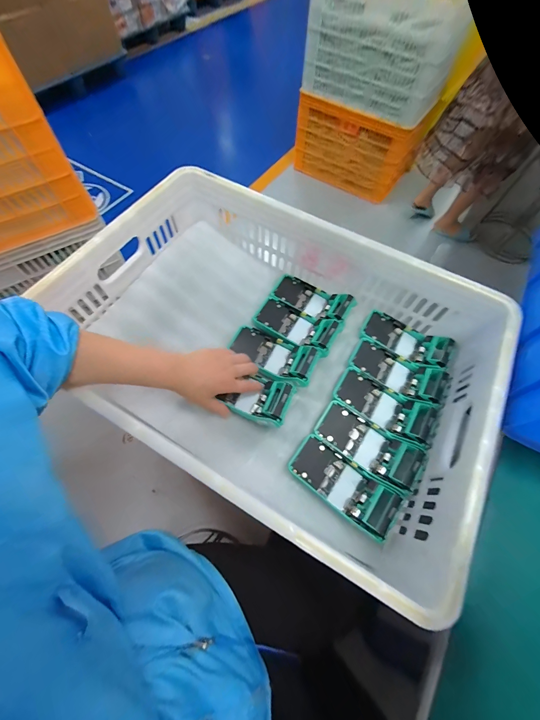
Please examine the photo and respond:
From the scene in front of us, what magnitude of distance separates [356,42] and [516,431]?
194.6 centimetres

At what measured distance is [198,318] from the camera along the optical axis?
24.34 inches

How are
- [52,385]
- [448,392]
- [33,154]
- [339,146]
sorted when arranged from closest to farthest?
[52,385], [448,392], [33,154], [339,146]

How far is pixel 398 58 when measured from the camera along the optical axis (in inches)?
54.53

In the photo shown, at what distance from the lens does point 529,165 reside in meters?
1.48

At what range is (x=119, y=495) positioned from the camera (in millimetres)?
1009

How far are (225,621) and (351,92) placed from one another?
7.446ft

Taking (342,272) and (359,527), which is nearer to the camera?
(359,527)

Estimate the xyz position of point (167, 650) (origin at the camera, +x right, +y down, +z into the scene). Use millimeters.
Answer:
(-106, 302, 292)

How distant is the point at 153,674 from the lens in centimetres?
27.0

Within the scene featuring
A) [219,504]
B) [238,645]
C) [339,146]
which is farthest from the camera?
[339,146]

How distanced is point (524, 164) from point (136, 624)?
2299mm

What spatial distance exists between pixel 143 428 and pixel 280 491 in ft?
0.82

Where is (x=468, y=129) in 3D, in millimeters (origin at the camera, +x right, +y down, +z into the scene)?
(918, -1068, 1306)

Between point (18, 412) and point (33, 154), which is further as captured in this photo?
point (33, 154)

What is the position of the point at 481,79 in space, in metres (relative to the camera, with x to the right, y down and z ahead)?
(0.893, -1.180, 1.186)

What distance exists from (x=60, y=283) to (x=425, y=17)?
6.228ft

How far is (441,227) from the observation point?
5.613 ft

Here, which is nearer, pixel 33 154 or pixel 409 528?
pixel 409 528

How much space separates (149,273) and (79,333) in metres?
0.27

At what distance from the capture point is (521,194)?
1.57m

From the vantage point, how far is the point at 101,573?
0.874ft

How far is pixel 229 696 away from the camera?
29.3 cm
